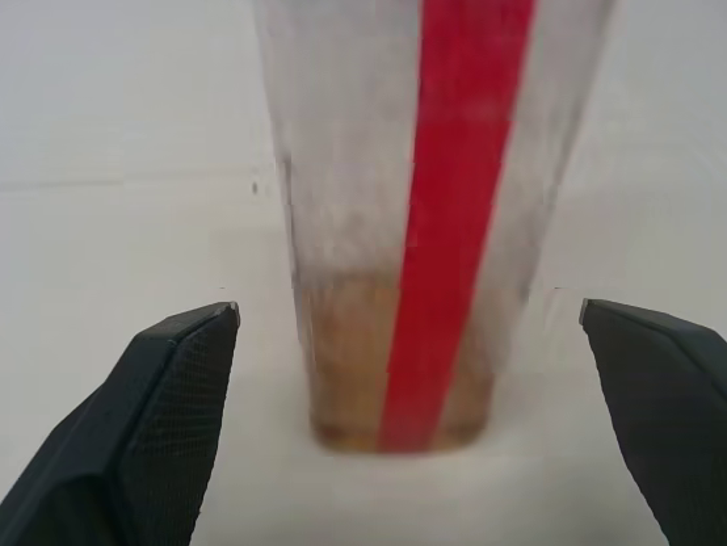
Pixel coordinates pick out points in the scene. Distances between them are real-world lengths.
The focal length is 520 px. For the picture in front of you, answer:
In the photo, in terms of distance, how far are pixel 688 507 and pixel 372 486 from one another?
0.069 m

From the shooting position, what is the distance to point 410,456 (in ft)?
0.411

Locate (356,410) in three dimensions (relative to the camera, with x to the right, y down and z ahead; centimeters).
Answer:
(-0.2, 3.4, 12.7)

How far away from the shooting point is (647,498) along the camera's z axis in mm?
79

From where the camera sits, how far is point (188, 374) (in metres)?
0.076

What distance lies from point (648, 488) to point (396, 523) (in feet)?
0.189

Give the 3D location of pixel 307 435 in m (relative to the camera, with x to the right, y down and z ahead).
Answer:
(-0.013, 0.039, 0.124)

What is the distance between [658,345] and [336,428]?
0.076m

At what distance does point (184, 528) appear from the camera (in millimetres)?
73

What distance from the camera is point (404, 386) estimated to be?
0.418ft

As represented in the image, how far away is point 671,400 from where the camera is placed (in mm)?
73

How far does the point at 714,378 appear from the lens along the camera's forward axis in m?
0.066

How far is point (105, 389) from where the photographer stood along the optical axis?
67mm

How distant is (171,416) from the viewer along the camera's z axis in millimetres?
70

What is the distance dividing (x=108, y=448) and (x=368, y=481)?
0.075 meters

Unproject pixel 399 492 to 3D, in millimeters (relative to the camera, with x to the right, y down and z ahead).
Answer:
(8, 51, 120)
